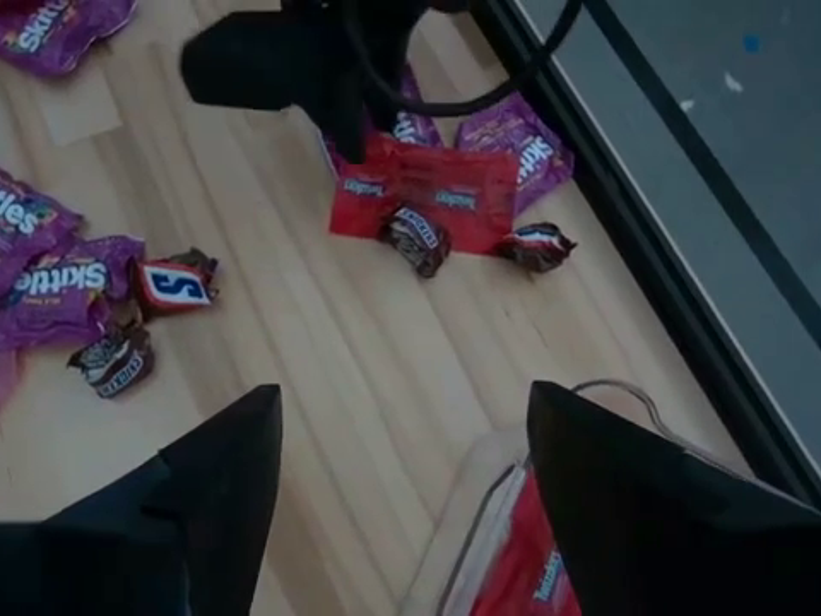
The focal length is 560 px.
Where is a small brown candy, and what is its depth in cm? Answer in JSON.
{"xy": [413, 233], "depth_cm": 31.8}
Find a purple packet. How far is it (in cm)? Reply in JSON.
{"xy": [40, 33], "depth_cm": 34.1}
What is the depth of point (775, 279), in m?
1.359
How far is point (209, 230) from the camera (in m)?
0.326
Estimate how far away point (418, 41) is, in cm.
38.2
